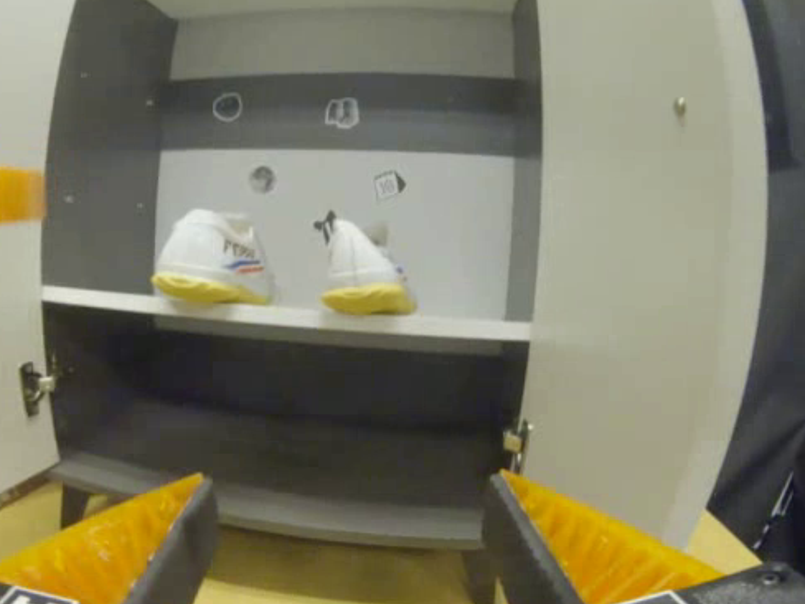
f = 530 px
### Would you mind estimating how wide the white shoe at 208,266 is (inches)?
The white shoe at 208,266: about 3.6in.

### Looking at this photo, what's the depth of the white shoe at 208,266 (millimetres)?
Somewhere near 415mm.

